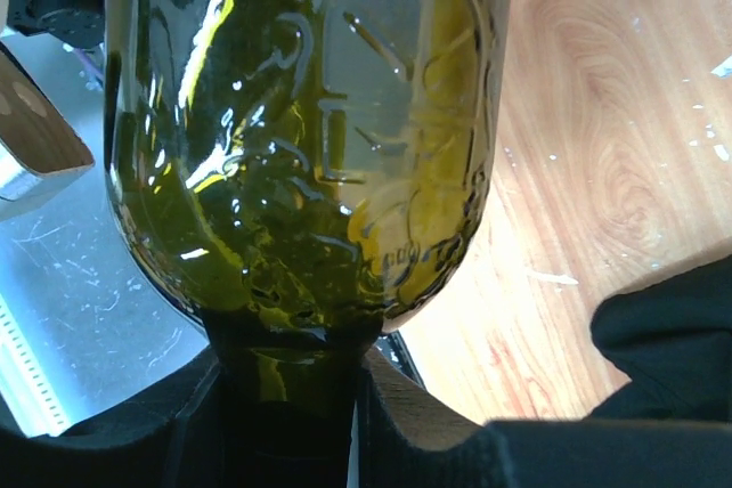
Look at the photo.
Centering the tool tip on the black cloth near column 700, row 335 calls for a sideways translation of twenty-one centimetres right.
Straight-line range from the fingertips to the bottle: eight centimetres.
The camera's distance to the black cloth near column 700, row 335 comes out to twenty-five centimetres.
